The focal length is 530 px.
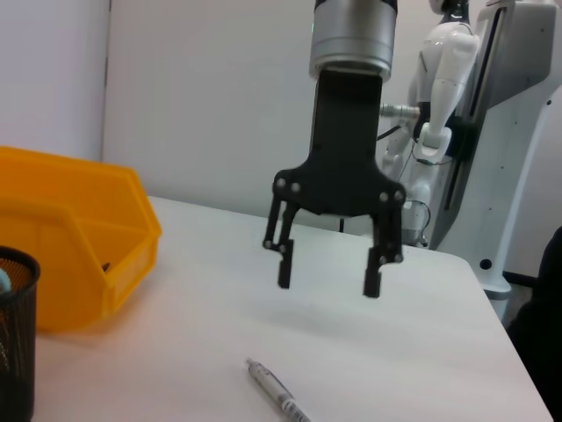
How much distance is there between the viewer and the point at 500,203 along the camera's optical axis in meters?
1.974

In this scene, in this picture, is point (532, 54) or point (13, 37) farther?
point (532, 54)

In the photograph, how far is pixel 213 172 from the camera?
85.6cm

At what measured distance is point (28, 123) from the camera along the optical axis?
665mm

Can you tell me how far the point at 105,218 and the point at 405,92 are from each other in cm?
221.5

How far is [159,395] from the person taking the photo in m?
0.398

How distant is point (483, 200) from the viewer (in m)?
1.981

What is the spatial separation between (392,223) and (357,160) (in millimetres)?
54

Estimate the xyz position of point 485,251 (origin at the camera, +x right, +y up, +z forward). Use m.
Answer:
(0.796, -0.146, 2.044)

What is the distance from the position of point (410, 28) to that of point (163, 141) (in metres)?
1.900

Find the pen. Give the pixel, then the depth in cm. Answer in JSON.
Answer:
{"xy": [278, 394], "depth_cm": 40.9}

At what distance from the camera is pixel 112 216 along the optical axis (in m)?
0.535

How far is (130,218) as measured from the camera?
53.4 cm

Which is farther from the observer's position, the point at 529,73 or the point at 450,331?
the point at 529,73

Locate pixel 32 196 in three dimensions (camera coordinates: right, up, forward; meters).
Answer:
(-0.242, 0.017, 0.537)

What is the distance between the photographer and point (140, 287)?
1.813 feet

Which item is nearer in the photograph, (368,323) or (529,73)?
(368,323)

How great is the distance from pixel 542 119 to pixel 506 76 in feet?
0.652
